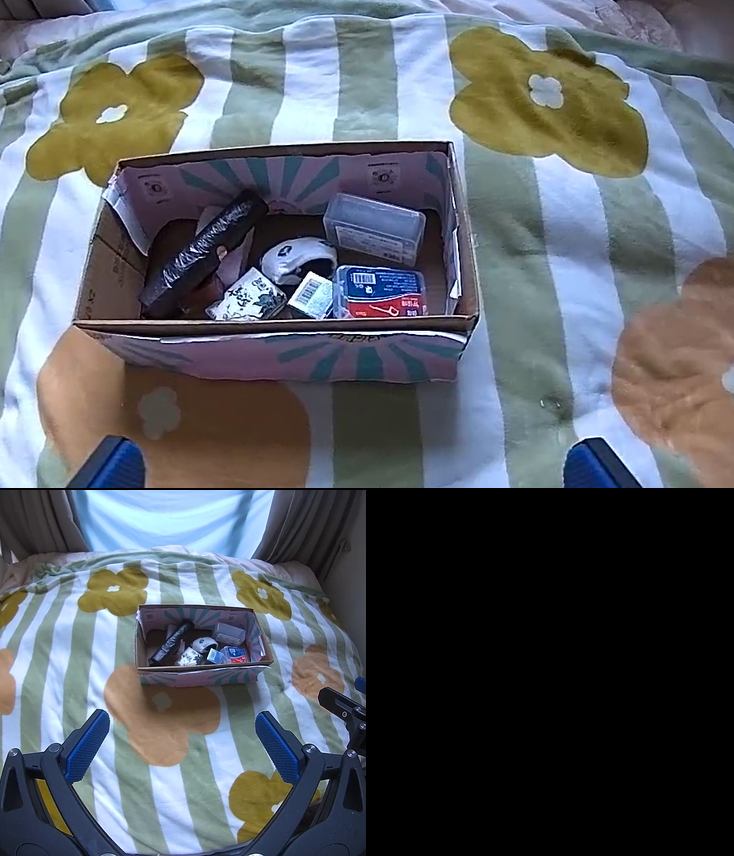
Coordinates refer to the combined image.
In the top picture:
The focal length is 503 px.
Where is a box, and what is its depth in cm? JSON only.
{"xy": [269, 352], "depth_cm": 39.1}
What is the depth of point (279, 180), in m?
0.455
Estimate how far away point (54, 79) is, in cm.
66.0
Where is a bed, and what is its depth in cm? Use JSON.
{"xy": [554, 250], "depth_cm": 46.0}
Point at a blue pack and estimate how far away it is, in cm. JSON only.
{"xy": [379, 292], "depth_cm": 41.5}
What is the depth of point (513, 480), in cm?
37.5
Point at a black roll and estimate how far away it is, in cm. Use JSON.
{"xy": [205, 254], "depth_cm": 43.5}
